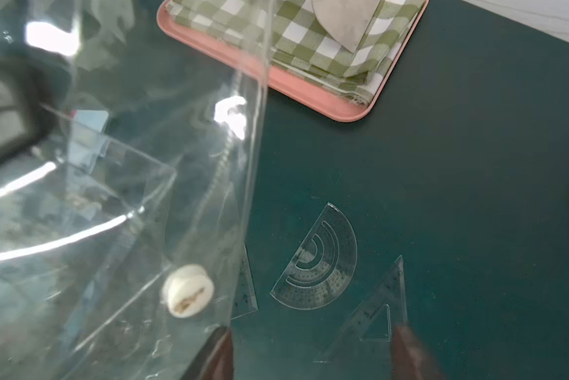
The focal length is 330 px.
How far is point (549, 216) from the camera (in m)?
0.334
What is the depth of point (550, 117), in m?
0.375
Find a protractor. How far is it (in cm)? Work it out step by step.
Position in the image: (318, 267)
Edges: (298, 248), (349, 282)
Size in pixels = √((349 − 298)² + (282 − 248)²) = 61 px
True size ≈ 5.8 cm
Distance = focal length × true size ÷ size in pixels = 330 × 5.8 ÷ 61 = 31.4 cm
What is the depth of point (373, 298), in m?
0.312
